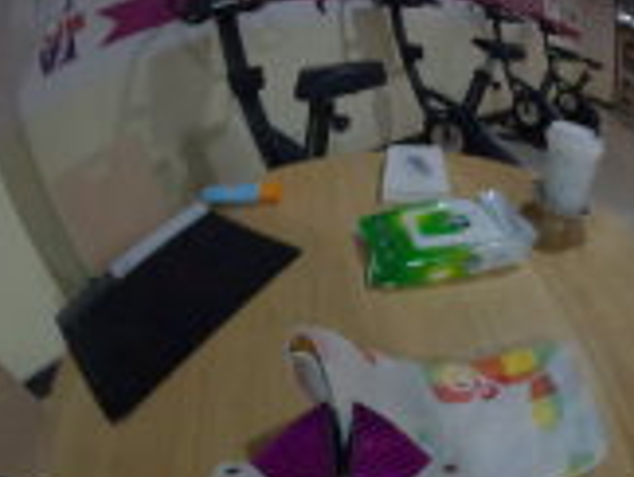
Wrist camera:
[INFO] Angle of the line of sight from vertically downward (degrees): 55 degrees
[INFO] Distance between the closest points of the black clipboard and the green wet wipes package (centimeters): 7.9 centimeters
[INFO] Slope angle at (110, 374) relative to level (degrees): 3 degrees
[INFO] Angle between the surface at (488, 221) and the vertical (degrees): 86 degrees
